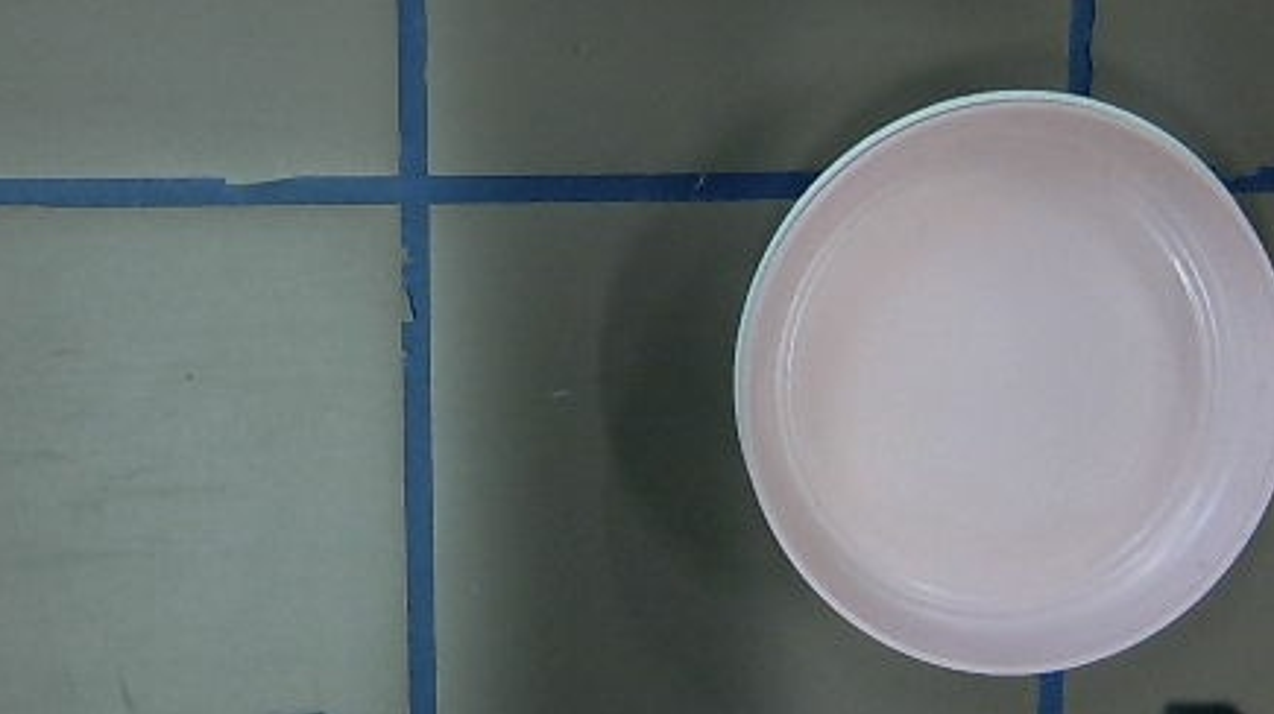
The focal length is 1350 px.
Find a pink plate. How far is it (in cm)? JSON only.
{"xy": [1017, 349], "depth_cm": 50.3}
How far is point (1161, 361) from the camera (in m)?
0.508
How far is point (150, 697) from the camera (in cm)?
49.2
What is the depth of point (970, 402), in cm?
50.4
